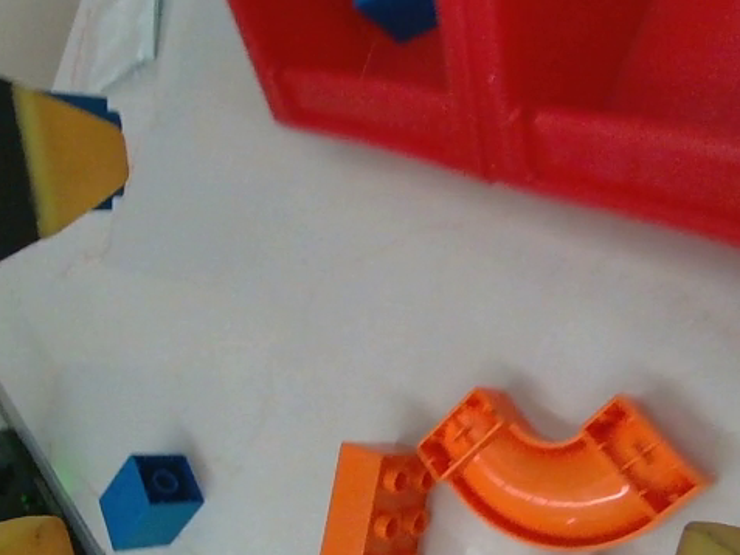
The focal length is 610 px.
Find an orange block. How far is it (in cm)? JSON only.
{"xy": [379, 518], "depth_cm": 20.4}
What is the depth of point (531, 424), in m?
0.204
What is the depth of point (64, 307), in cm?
45.3
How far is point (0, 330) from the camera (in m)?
0.529
